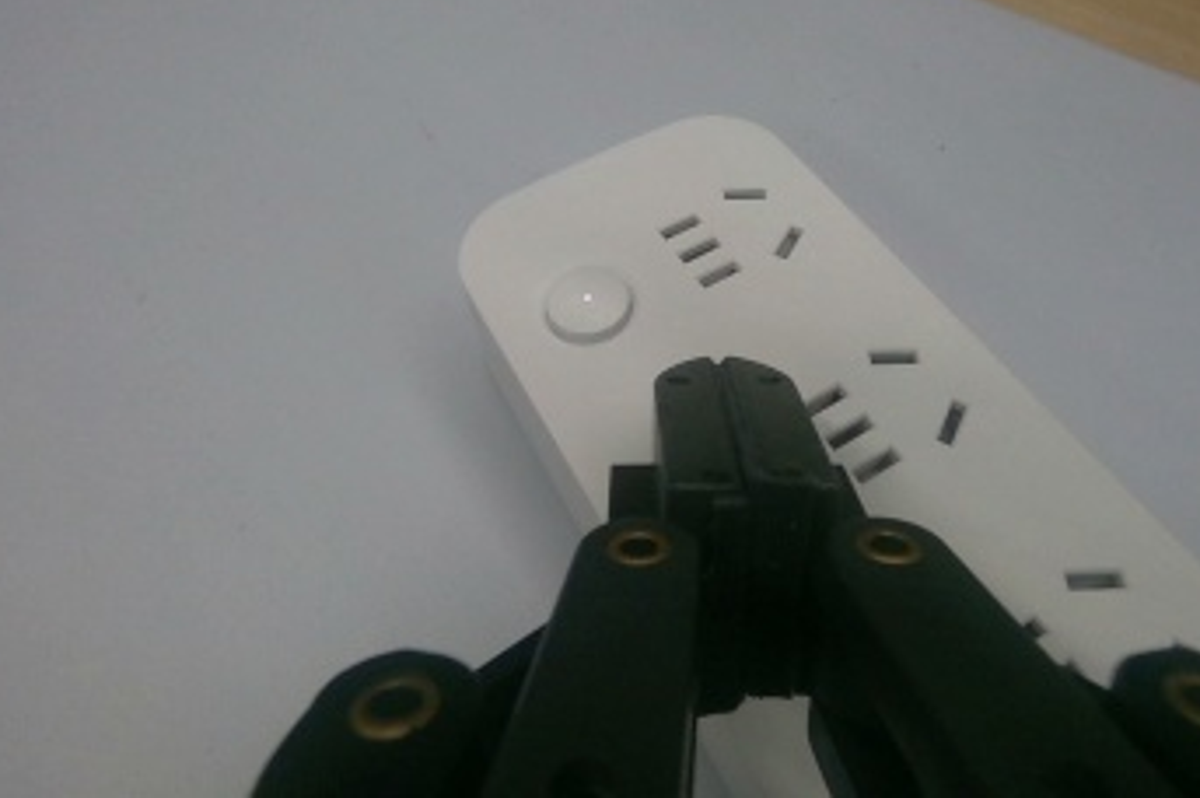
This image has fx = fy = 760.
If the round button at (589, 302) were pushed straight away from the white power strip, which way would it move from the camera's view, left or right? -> Left
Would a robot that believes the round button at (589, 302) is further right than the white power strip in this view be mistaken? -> Yes
